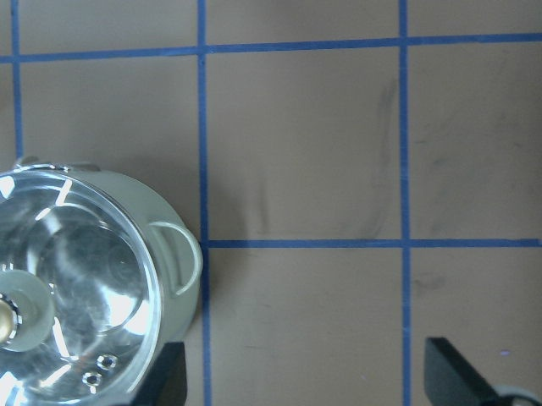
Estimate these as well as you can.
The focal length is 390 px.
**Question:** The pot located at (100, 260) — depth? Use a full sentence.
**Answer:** From where the picture was taken, the pot located at (100, 260) is about 45.8cm away.

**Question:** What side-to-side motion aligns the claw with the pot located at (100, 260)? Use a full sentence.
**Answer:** The lateral offset of the pot located at (100, 260) from the gripper fingertips is 21.5cm to the left.

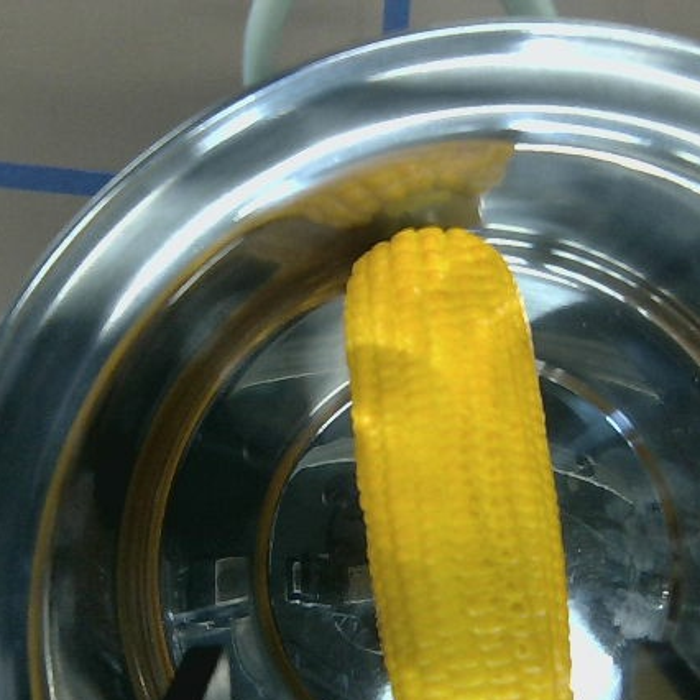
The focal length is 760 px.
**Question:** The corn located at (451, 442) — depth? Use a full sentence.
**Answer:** From where the picture was taken, the corn located at (451, 442) is about 18.2cm away.

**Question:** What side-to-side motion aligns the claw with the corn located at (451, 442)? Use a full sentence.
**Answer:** The lateral offset of the corn located at (451, 442) from the gripper fingertips is 0.8cm to the right.

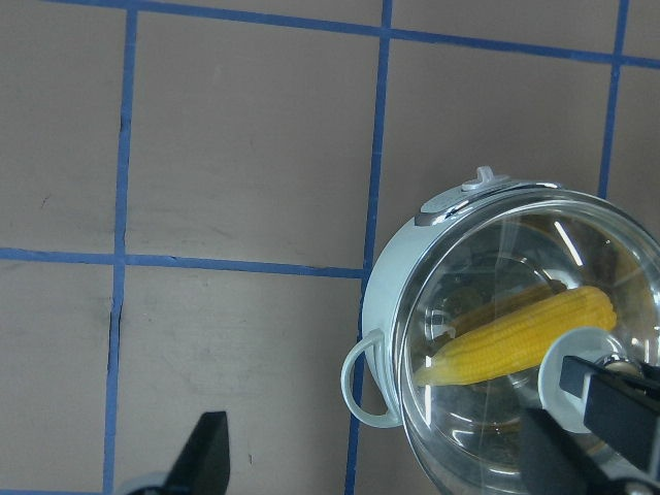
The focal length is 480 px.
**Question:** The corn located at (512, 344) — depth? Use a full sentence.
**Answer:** From where the picture was taken, the corn located at (512, 344) is about 39.8cm away.

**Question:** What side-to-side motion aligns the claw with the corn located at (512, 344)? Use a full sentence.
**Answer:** The lateral offset of the corn located at (512, 344) from the gripper fingertips is 13.7cm to the right.

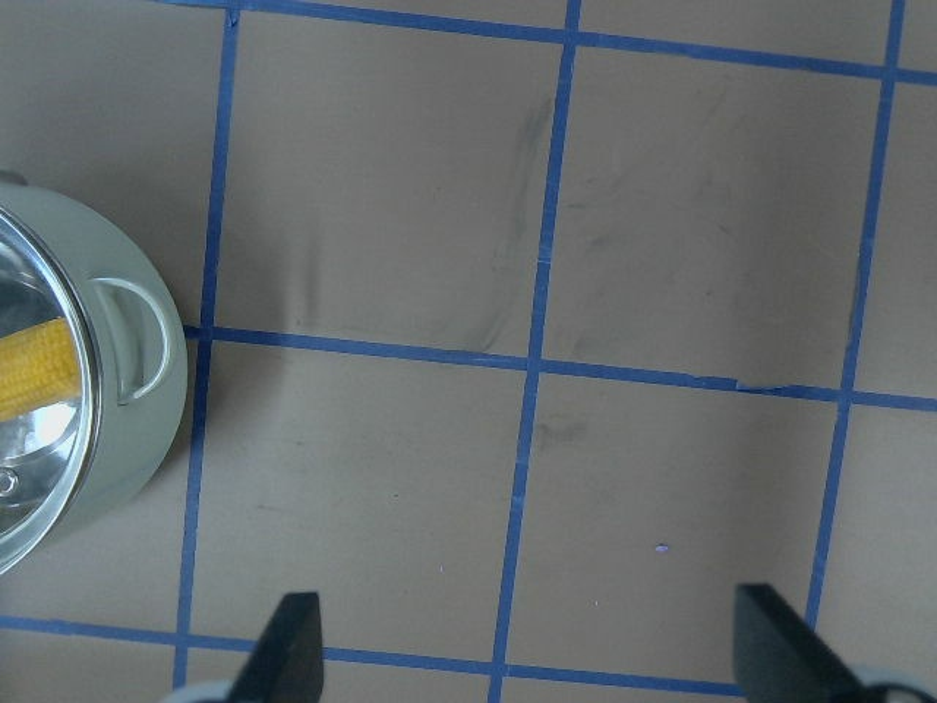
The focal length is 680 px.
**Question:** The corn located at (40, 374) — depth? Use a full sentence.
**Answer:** From where the picture was taken, the corn located at (40, 374) is about 40.2cm away.

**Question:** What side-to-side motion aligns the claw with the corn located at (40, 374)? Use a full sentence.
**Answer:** The lateral offset of the corn located at (40, 374) from the gripper fingertips is 27.0cm to the left.

